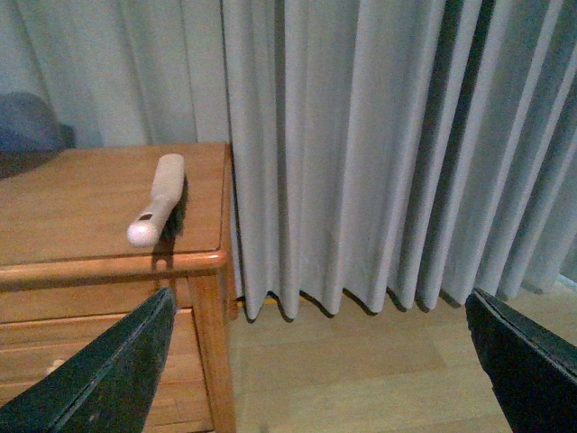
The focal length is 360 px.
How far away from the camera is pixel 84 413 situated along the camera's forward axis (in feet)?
0.208

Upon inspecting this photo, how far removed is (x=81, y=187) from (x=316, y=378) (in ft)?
2.164

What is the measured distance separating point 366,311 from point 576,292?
0.675m

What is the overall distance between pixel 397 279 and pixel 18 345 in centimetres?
85.8

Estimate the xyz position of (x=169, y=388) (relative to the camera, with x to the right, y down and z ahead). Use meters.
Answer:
(-0.189, 0.267, 0.568)

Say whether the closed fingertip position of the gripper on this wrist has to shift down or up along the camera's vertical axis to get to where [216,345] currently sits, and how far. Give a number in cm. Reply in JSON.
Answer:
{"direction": "down", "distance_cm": 16.2}

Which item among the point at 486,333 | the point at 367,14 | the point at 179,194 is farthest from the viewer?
the point at 367,14

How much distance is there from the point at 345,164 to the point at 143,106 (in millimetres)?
433

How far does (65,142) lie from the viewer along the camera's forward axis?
28.96 inches

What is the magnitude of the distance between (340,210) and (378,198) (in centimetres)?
10.4

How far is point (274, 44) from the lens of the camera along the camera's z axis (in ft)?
2.252

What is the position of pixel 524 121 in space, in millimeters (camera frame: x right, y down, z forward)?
(522, -220, 787)

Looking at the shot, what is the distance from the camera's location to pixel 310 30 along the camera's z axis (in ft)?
2.202

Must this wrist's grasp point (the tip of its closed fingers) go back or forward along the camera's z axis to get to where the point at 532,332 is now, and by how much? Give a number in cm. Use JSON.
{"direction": "back", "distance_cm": 2.1}

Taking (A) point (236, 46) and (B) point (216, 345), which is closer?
(B) point (216, 345)

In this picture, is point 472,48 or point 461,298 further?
point 461,298

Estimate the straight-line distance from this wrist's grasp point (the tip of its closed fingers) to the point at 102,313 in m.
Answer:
0.458

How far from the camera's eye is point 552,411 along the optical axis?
7.2cm

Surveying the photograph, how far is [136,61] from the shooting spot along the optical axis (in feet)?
2.223

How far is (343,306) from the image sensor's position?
1066 mm

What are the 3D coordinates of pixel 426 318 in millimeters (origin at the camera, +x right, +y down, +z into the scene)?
(397, 282, 1026)

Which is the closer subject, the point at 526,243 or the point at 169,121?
the point at 169,121

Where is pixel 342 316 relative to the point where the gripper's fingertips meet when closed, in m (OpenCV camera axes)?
(0.147, 0.253, 0.937)

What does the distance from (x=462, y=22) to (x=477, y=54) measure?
0.288 feet

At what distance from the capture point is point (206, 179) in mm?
602

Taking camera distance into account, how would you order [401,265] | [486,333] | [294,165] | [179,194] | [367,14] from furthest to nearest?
[401,265]
[294,165]
[367,14]
[179,194]
[486,333]

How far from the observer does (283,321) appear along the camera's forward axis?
3.354 feet
